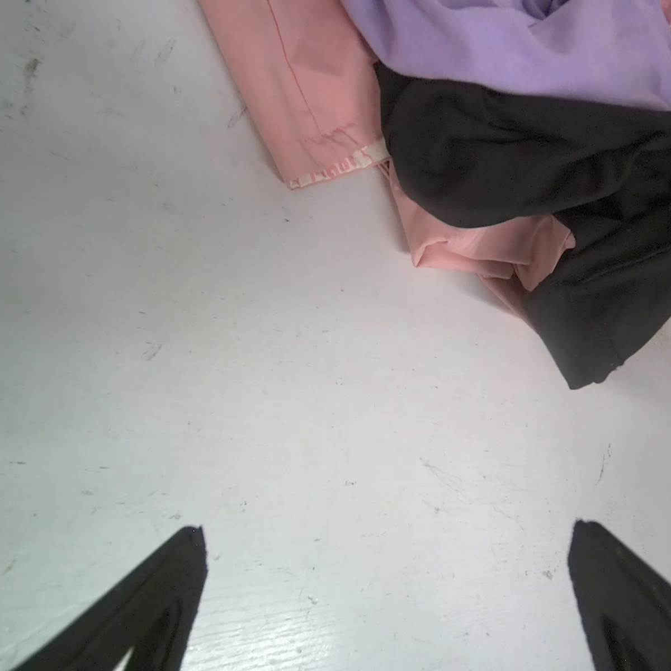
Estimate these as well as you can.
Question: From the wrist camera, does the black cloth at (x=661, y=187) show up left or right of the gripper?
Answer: right

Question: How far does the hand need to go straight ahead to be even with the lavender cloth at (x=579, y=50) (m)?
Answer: 0.18

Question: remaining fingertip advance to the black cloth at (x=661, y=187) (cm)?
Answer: 15

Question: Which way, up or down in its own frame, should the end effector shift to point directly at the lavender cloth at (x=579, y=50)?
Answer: up

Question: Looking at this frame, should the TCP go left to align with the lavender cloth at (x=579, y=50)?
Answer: No.

